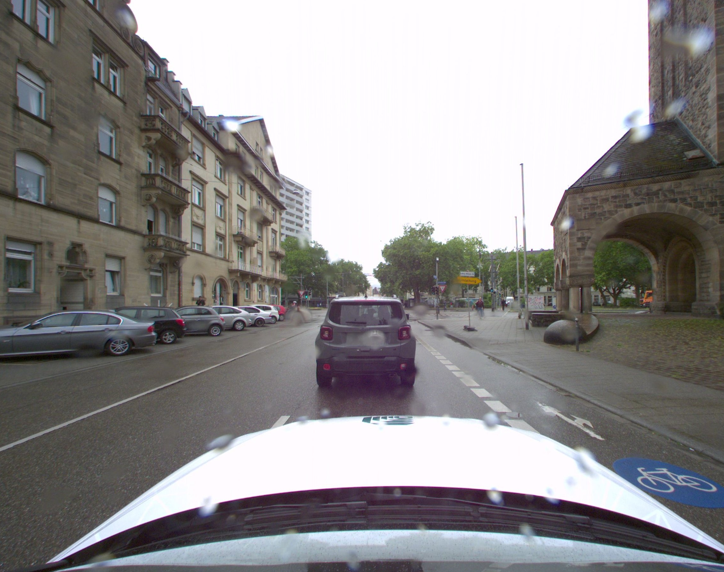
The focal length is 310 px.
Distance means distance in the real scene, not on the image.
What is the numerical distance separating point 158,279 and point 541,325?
938 inches

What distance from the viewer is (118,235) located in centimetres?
1808

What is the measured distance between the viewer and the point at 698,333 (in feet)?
30.2

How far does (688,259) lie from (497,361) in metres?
16.2

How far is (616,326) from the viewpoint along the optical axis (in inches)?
441

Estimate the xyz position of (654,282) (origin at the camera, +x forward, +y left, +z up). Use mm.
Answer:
(17951, -18234, 183)

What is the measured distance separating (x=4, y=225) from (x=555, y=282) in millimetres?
27862

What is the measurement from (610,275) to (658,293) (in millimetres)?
51606

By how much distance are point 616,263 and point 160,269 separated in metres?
70.6

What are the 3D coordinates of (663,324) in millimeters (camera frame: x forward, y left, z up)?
(11118, -11753, -1468)

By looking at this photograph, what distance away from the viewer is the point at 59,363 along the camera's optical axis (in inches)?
356

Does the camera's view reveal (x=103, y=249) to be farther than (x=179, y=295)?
No

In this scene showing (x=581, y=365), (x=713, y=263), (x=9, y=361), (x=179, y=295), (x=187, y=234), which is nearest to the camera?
(x=581, y=365)

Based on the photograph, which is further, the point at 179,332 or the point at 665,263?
the point at 665,263

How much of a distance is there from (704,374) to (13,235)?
21.9m

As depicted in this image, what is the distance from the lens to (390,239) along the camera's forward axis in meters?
77.0

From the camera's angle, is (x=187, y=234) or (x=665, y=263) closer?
(x=665, y=263)

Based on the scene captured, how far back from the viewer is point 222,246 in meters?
30.1

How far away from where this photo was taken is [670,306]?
16.0 m

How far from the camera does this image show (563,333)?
9.44m

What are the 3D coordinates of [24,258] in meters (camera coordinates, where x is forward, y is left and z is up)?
(13.77, 13.79, 1.06)

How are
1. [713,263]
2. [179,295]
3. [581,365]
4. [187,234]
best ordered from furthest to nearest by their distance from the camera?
[187,234] → [179,295] → [713,263] → [581,365]

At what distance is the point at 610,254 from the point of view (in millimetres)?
53907
